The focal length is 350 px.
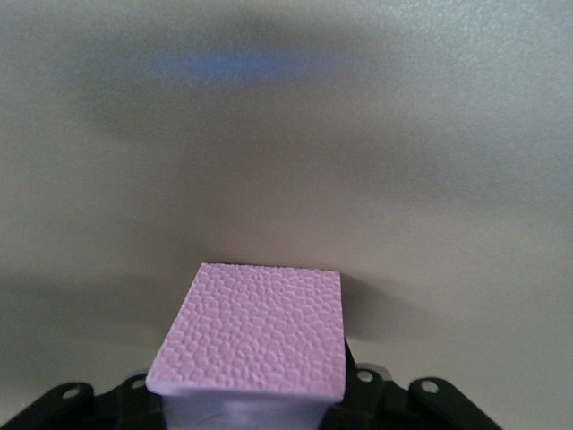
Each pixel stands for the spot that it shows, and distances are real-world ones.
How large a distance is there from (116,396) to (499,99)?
0.505 ft

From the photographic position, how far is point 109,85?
11.8cm

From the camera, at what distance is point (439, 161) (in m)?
0.117

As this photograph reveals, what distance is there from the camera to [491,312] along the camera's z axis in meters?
0.143

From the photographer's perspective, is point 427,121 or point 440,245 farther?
point 440,245

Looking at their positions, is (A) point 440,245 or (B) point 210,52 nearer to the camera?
(B) point 210,52

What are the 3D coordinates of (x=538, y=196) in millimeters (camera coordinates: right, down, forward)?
(86, -7, 118)

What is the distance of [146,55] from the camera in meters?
0.112

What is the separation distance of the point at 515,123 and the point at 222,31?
0.315 feet

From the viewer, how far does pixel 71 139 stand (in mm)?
129

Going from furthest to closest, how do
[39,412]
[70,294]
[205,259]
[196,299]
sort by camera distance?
1. [70,294]
2. [205,259]
3. [196,299]
4. [39,412]

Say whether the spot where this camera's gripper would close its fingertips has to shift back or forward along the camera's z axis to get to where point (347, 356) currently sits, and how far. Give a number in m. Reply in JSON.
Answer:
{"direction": "back", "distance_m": 0.035}

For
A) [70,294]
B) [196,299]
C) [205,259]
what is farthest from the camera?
[70,294]

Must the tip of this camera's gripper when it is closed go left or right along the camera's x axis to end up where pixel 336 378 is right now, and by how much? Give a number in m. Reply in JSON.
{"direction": "right", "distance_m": 0.025}

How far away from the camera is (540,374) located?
15.6cm

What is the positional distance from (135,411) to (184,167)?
0.080 m

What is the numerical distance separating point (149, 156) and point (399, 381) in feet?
0.503

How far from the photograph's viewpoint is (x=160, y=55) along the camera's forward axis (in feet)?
0.365

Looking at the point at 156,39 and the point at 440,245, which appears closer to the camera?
the point at 156,39

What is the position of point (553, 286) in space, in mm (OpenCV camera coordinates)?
(103, 27, 134)

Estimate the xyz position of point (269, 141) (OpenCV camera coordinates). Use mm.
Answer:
(-7, -26, 120)

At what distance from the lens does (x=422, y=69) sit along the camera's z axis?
10.4 centimetres

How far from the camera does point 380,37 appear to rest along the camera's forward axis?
10.2 cm

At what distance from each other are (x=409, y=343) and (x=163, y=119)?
5.49 inches

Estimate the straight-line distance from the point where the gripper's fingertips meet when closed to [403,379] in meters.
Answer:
0.070

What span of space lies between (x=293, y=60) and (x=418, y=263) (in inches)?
3.48

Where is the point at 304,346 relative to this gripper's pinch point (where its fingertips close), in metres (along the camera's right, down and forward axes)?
(0.016, -0.018, -0.054)
